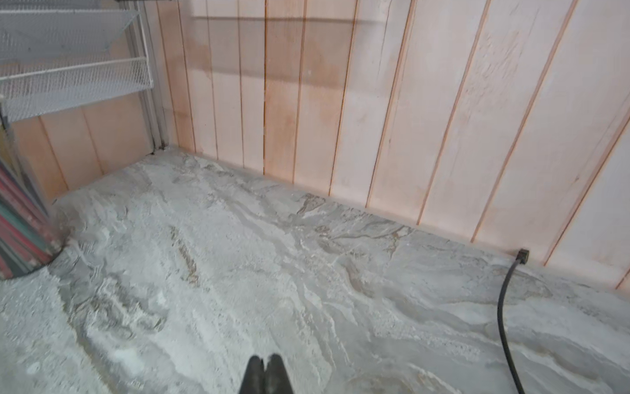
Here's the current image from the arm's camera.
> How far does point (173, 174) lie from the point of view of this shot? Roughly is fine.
50 cm
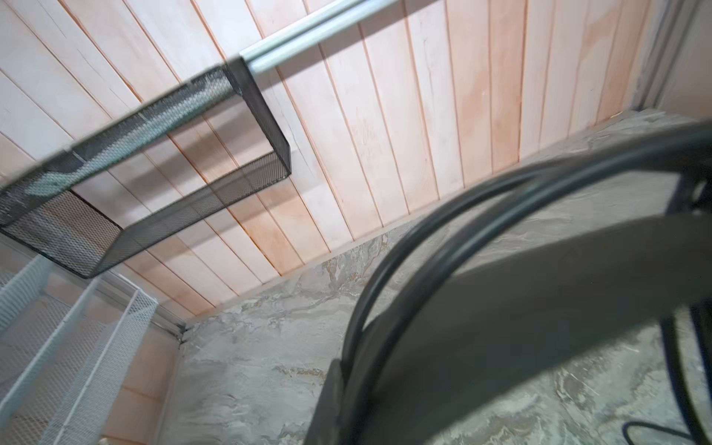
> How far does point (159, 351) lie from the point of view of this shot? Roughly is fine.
57 cm
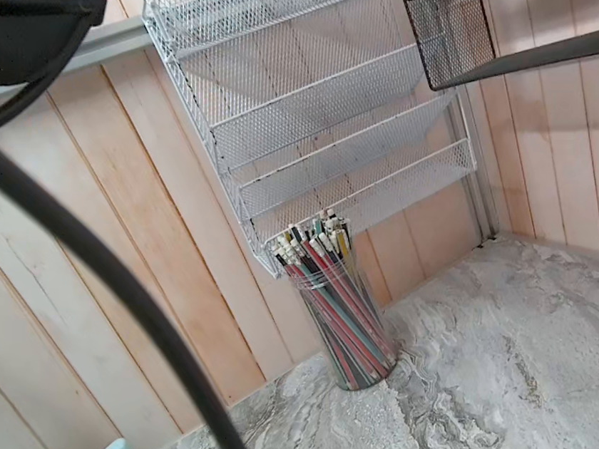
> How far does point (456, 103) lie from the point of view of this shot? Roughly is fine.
72 cm
